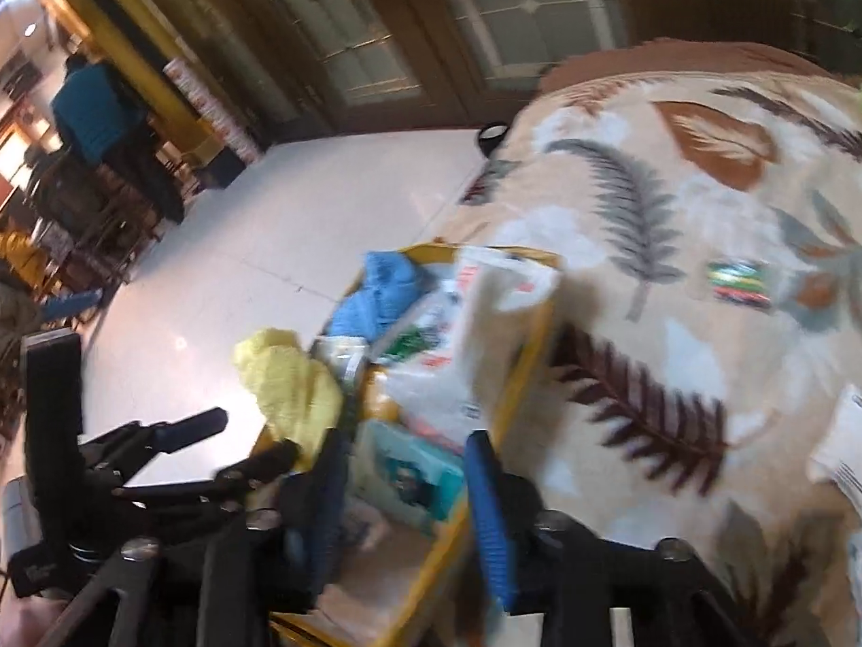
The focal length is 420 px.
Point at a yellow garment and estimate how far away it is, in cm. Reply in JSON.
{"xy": [294, 382], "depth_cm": 28.7}
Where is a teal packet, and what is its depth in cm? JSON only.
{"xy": [410, 477], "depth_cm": 23.3}
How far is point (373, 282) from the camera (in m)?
0.343
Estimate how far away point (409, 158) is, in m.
1.407
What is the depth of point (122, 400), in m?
1.572
